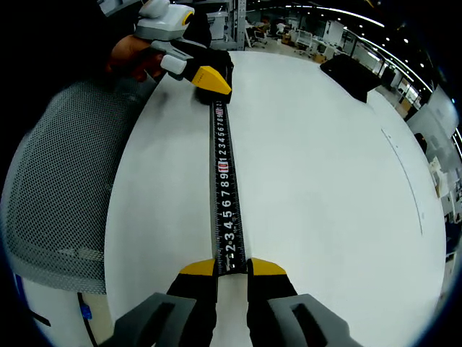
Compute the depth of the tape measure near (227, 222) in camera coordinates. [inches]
4.8 in
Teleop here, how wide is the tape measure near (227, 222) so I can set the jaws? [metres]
0.024 m
